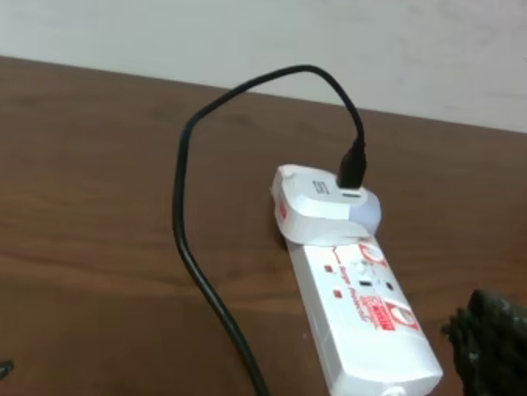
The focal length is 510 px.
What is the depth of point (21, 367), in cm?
26.7
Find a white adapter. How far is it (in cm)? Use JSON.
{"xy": [329, 215], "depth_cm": 33.7}
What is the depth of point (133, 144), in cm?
47.8
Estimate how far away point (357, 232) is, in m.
0.347
